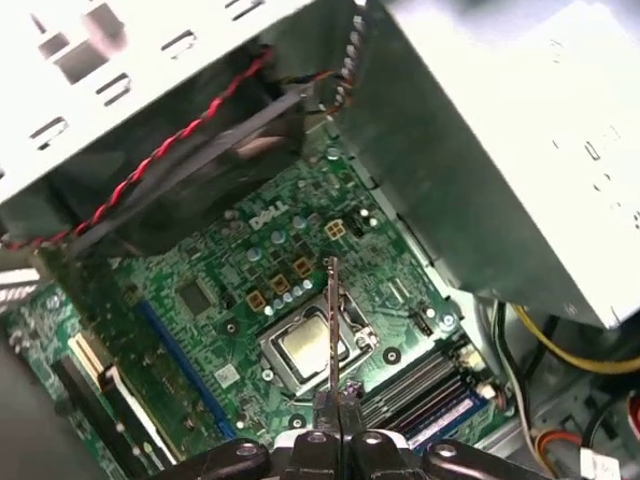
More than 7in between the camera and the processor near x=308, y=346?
yes
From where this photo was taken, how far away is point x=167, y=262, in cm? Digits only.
27.2
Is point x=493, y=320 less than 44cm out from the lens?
yes
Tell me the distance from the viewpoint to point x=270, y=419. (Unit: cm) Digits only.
27.3
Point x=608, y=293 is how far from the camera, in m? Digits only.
0.141
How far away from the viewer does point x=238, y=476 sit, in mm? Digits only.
93
